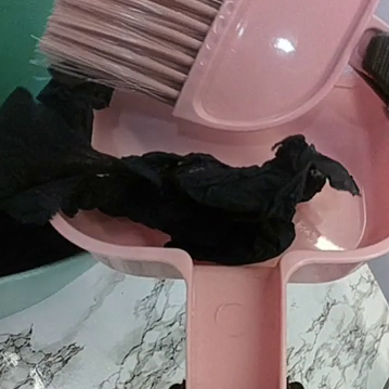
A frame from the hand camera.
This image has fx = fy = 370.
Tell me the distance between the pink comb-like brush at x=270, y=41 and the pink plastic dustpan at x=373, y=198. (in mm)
roughly 71 millimetres

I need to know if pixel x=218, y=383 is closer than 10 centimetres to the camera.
yes

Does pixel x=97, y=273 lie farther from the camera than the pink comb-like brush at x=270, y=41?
yes

